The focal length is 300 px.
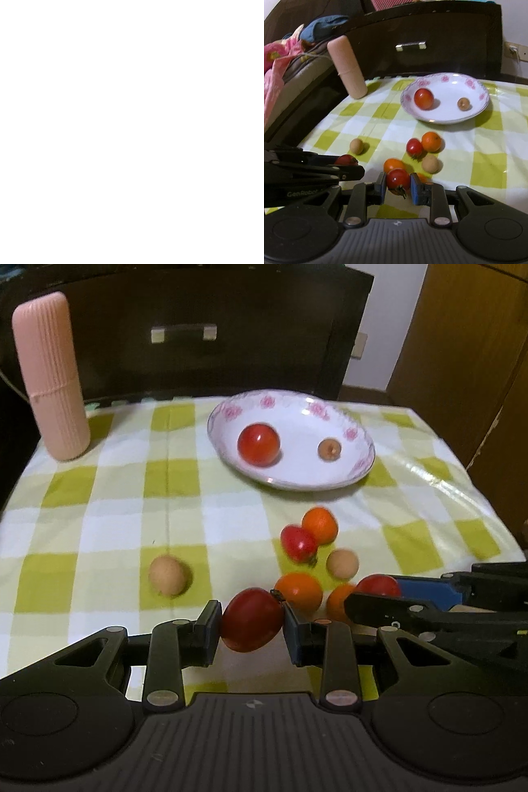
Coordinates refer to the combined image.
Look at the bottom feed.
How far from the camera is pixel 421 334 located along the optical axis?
0.735 m

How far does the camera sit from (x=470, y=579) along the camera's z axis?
14.5 centimetres

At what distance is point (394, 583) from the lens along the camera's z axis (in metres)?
0.168

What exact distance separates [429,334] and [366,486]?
791 mm

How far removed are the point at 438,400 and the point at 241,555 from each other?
85.0cm

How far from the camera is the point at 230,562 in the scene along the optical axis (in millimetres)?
244

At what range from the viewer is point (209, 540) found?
0.835 feet

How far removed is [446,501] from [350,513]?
146mm

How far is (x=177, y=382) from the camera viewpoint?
418 millimetres

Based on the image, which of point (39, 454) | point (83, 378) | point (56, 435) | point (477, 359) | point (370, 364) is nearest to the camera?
point (56, 435)

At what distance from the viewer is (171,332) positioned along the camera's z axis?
13.31 inches

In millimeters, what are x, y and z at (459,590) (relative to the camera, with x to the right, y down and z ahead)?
(111, 34, 144)

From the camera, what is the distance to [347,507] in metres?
0.302

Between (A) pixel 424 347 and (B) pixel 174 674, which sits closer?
(B) pixel 174 674

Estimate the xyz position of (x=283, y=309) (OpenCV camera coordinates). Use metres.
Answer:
(0.031, -0.321, 0.364)

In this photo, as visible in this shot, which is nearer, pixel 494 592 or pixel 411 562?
pixel 494 592

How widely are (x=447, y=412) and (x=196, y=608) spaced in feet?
2.887
